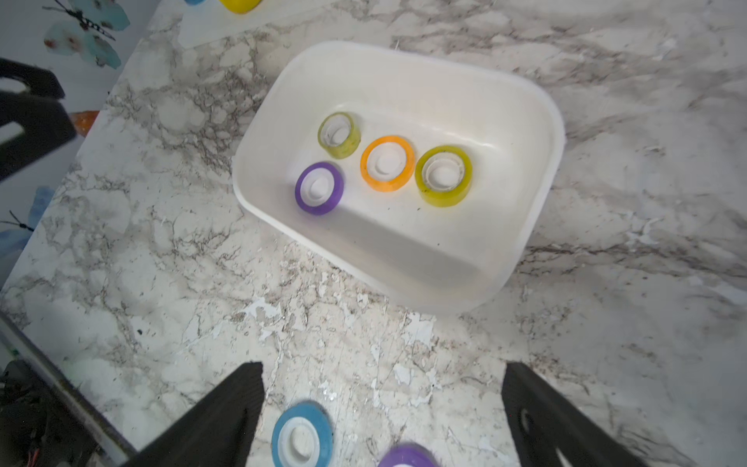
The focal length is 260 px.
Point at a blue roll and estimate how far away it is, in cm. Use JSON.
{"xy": [304, 415], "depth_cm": 22.0}
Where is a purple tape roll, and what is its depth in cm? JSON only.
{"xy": [320, 190], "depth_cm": 27.8}
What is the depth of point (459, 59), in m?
0.268
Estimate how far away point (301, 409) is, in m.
0.224
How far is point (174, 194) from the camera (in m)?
0.348
